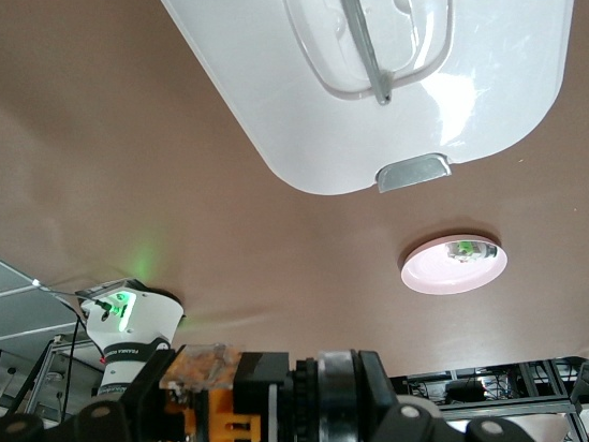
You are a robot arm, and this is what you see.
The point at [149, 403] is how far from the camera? about 0.126 metres
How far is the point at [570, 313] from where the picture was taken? about 0.935 metres
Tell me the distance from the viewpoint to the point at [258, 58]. about 0.282 metres
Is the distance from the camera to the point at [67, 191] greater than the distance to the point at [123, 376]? no
